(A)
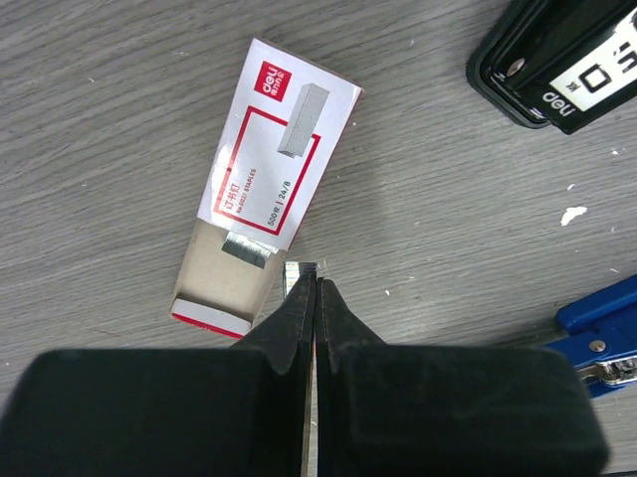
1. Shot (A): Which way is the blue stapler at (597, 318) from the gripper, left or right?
right
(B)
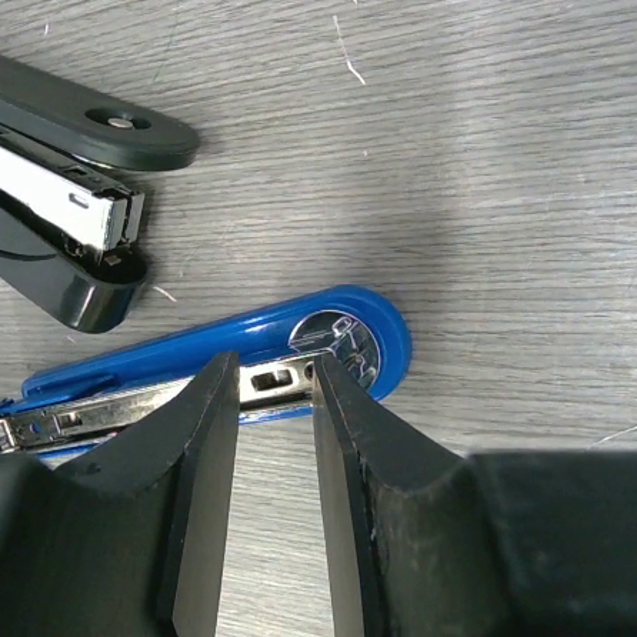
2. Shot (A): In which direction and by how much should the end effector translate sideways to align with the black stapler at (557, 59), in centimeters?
right 6.3
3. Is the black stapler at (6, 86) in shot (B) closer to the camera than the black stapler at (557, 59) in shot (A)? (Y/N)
N
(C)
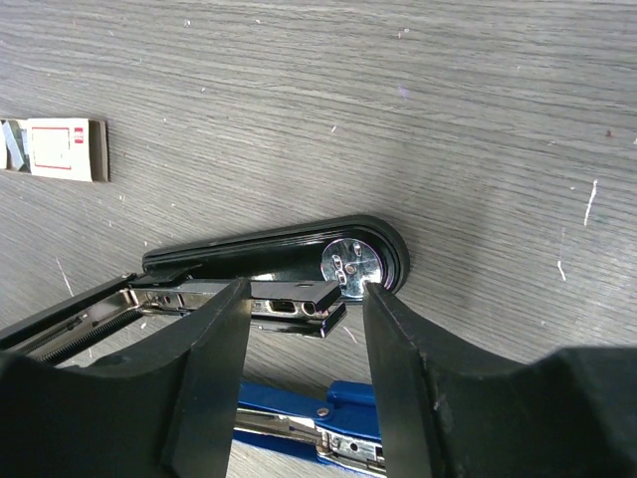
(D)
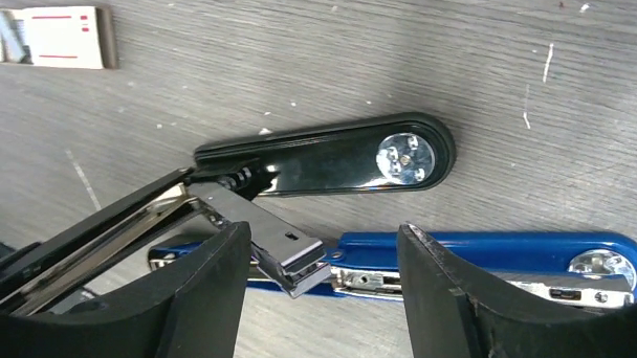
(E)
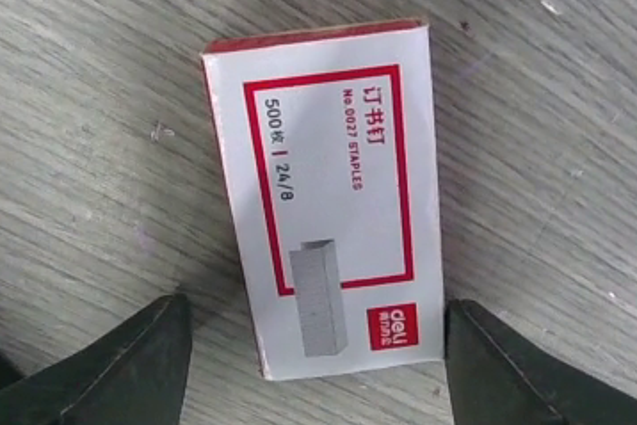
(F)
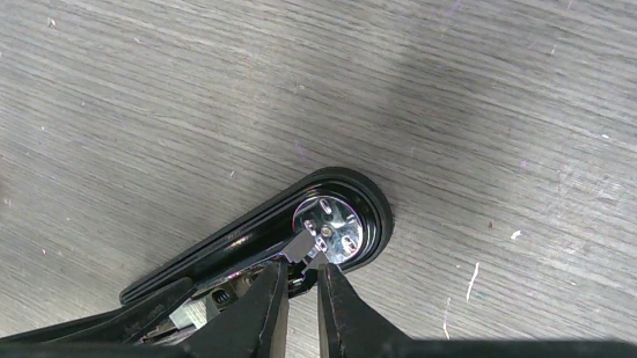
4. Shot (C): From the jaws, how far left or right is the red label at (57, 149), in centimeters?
left 16.5
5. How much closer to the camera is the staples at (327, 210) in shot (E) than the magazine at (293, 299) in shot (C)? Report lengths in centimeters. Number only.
2.8
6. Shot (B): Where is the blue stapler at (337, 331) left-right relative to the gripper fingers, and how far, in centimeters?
right 1.8
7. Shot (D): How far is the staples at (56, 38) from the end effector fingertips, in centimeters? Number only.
25.0
